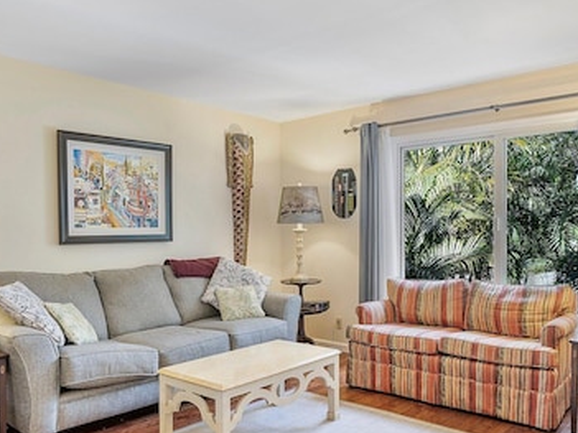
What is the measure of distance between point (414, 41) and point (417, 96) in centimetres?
143

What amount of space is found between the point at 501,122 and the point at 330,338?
260 cm

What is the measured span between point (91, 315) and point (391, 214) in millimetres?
2748

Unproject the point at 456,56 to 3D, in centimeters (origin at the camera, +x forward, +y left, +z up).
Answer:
(374, -117, 112)

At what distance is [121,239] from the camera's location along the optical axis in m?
4.31

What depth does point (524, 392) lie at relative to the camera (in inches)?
128

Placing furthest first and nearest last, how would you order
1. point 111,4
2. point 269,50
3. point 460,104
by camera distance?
1. point 460,104
2. point 269,50
3. point 111,4

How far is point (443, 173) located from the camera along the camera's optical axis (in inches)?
190

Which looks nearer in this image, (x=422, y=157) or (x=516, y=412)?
(x=516, y=412)

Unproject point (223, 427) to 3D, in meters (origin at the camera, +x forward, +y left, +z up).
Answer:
(2.62, 0.33, -1.05)

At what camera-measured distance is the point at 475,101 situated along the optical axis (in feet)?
14.8

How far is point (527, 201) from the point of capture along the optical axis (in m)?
4.34

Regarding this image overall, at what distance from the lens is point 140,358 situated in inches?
128

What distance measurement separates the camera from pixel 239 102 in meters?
4.98

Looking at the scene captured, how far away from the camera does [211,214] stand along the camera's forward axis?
5084 millimetres

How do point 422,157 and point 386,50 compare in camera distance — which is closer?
point 386,50

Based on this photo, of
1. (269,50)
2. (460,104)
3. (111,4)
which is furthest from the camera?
(460,104)

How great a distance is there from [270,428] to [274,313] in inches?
53.6

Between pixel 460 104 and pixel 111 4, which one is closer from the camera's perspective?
pixel 111 4

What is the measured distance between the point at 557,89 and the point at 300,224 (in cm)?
249

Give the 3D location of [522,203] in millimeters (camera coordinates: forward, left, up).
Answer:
(4363, -1904, 106)

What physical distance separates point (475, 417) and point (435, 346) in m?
0.50

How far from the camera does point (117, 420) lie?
3.35 metres
